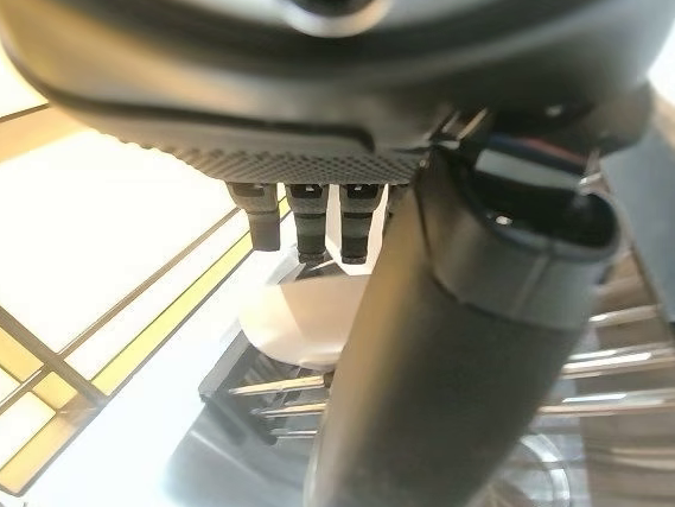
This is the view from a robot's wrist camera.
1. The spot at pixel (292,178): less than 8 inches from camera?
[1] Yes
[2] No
[1]
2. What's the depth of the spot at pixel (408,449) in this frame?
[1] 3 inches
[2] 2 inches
[1]
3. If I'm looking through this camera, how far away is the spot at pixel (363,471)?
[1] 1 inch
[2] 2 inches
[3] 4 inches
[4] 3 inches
[4]
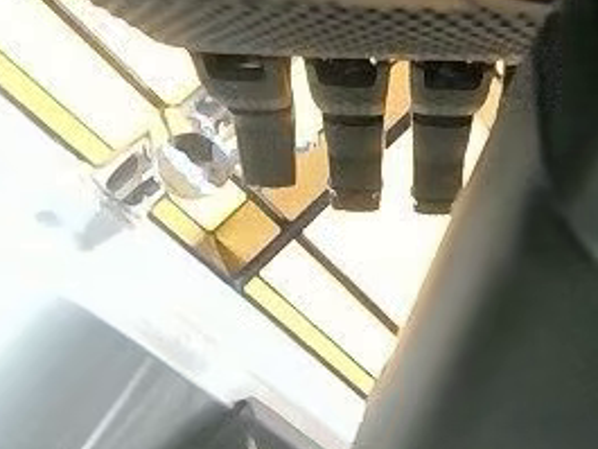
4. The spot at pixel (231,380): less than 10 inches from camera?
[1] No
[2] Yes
[1]
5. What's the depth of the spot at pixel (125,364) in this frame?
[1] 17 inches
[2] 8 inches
[1]
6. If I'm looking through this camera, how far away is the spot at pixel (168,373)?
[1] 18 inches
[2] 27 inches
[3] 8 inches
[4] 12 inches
[1]
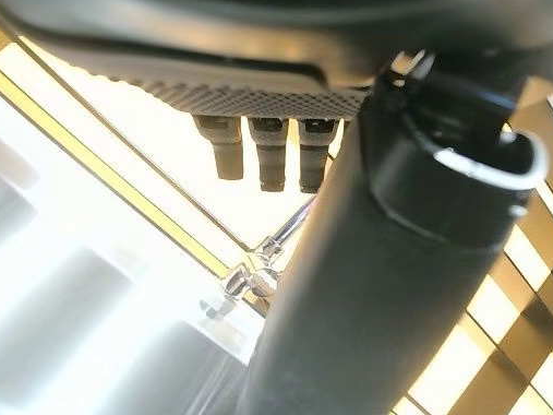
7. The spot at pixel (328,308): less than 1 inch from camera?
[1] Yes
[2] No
[2]
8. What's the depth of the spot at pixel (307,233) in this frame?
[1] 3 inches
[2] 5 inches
[1]
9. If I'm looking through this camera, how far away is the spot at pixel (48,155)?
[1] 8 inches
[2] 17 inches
[2]
